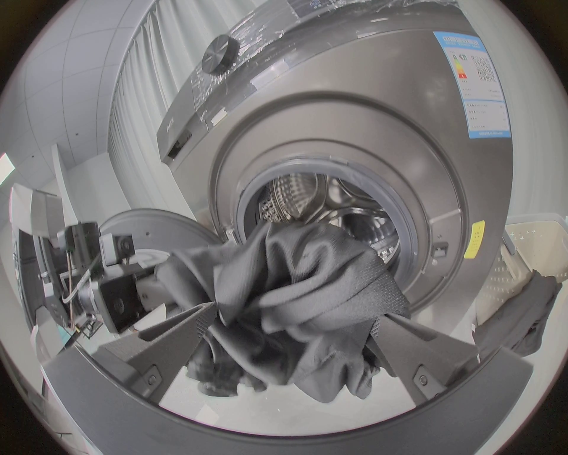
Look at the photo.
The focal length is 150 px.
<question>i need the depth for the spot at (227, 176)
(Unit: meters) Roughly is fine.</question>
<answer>The depth is 0.25 meters.</answer>
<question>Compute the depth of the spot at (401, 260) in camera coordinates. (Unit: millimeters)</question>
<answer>The depth is 181 millimeters.</answer>
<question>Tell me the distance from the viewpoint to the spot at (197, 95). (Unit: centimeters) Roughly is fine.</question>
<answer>17 centimeters, roughly.</answer>
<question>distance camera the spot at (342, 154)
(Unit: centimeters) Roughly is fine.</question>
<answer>The depth is 16 centimeters.</answer>
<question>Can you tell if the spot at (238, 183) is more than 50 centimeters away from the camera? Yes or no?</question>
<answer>No.</answer>
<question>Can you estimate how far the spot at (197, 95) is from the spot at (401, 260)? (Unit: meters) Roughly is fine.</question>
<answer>Estimated: 0.39 meters.</answer>
